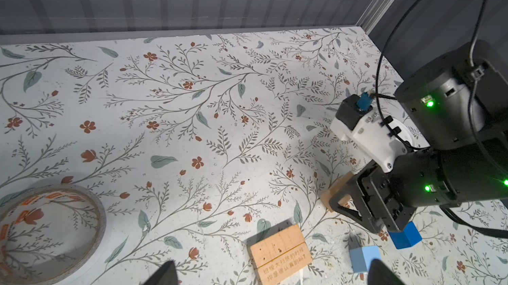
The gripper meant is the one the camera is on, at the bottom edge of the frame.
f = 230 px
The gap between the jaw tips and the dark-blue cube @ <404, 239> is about 349 millimetres.
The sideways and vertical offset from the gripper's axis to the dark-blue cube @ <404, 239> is 210 millimetres right and 200 millimetres down.
